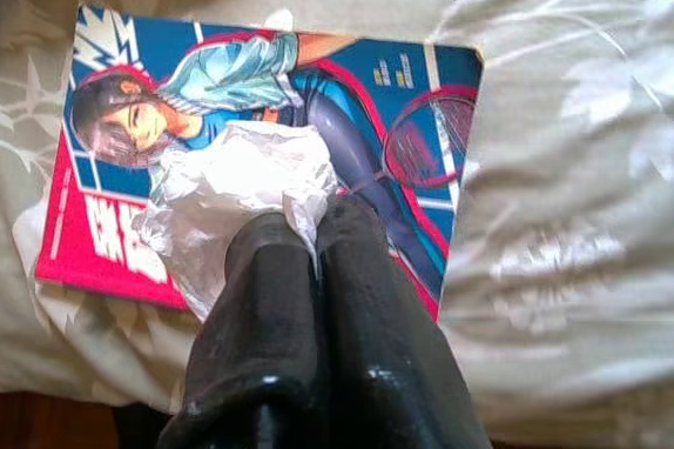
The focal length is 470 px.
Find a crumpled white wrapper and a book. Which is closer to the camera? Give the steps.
Crumpled white wrapper: at (227, 188), depth: about 9.6 cm
Book: at (415, 99), depth: about 24.5 cm
Comparison: 9.6 < 24.5
Closer to the camera: crumpled white wrapper
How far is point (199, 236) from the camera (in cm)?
10.6
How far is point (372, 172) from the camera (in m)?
0.246
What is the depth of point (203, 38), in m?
0.257
